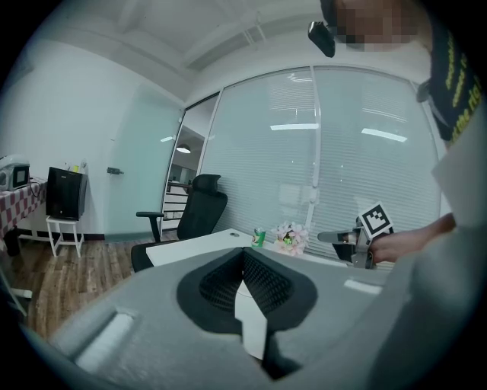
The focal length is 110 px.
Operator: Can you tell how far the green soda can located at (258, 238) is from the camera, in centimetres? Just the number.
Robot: 59.0
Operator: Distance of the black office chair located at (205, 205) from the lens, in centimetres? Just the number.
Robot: 92.6
